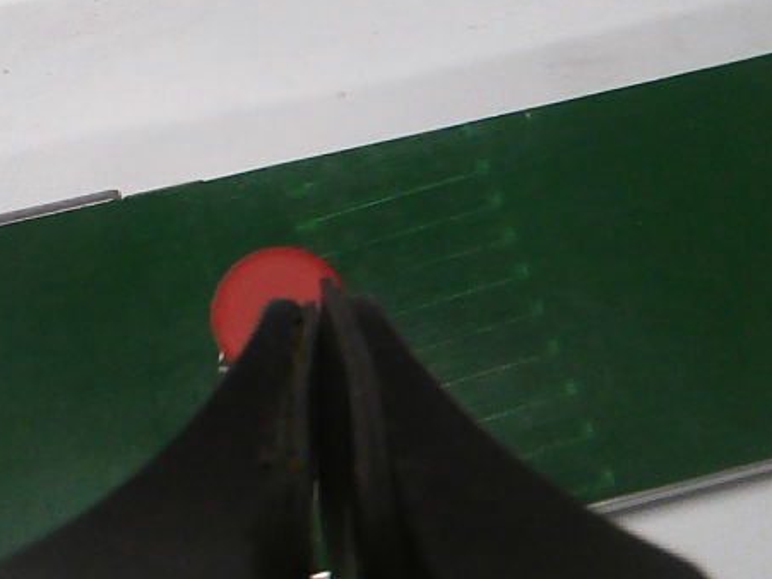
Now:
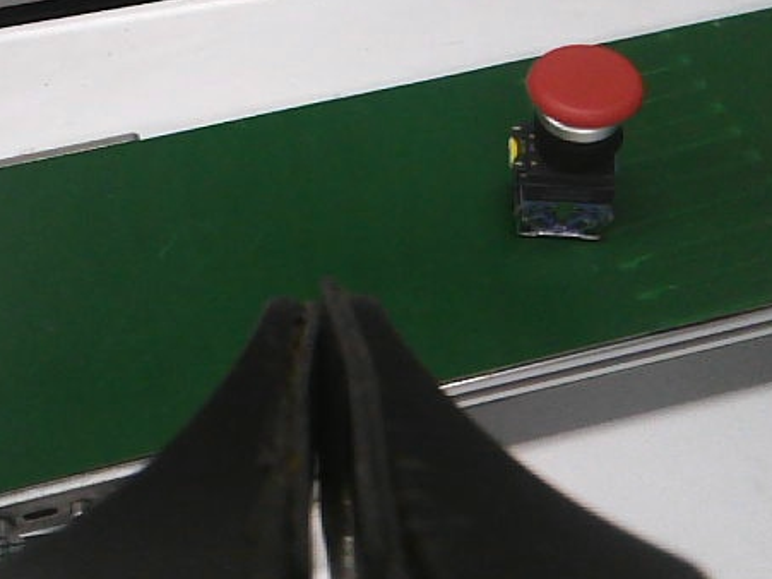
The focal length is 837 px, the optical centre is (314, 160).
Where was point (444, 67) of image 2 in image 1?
[463, 60]
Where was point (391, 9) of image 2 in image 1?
out of view
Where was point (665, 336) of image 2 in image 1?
[718, 478]
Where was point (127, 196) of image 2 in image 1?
[107, 275]
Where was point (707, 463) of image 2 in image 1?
[738, 563]
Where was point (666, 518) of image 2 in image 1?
out of view
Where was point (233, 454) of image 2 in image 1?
on the gripper
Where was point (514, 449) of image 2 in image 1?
hidden
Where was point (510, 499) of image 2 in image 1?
on the gripper
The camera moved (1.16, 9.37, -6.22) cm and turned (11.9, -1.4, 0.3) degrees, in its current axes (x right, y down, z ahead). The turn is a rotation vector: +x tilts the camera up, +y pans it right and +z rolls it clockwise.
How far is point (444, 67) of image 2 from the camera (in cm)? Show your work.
In image 1: (463, 60)
Lens distortion: small
With the camera's turn undone = (463, 60) rotated by (-11.9, 1.4, -0.3) degrees = (484, 234)
Shift in y = 234 − 67 = 167 px
Pixels from centre = 234 − 160 = 74 px
Depth = (focal length × move down − pixels from centre × move ahead) / shift = (837 × 9.37 − 74 × (-6.22)) / 167 = (7842.69 − (-460.28)) / 167 = 8302.97 / 167 = 49.7 cm
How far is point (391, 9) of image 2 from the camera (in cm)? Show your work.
In image 1: out of view, so can't triangulate
Depth by eye ≈ 53.3 cm
